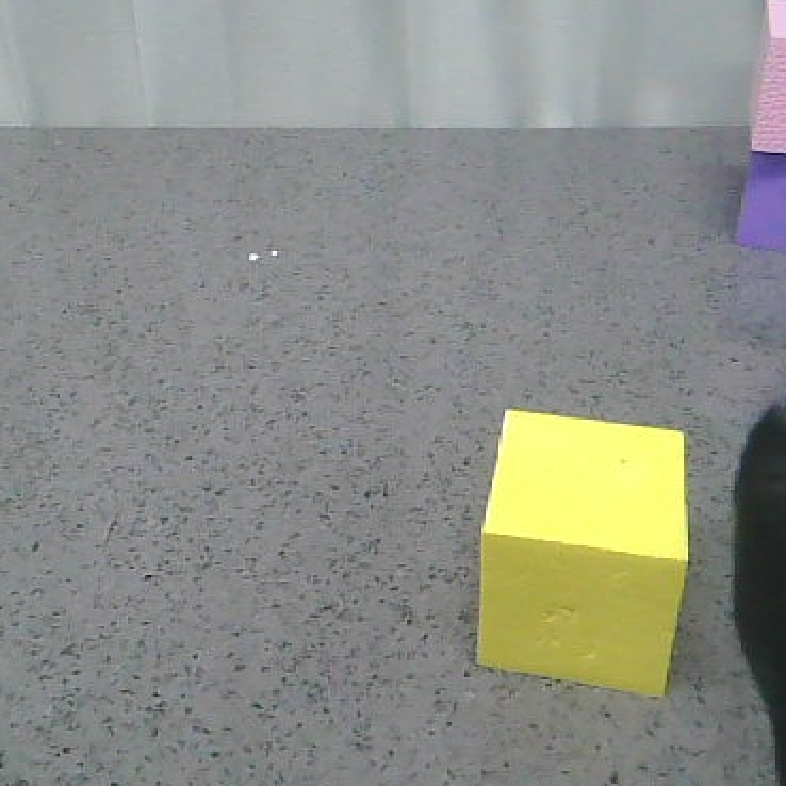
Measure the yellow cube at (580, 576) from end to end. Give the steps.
True size ≈ 8.3 cm
Edge pixels: (567, 679), (600, 423)
Apparent size = √((600 - 567)² + (679 - 423)²) = 258 px
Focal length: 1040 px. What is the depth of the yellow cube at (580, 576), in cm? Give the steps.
Distance from the camera = focal length · true size / apparent size = 1040 · 8.3 / 258 = 33.5 cm
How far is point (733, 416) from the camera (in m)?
0.452
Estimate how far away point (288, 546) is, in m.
0.395
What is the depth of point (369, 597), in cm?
37.2
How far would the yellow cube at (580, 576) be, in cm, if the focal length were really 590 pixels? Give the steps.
Distance from the camera = focal length · true size / apparent size = 590 · 8.3 / 258 = 19.0 cm
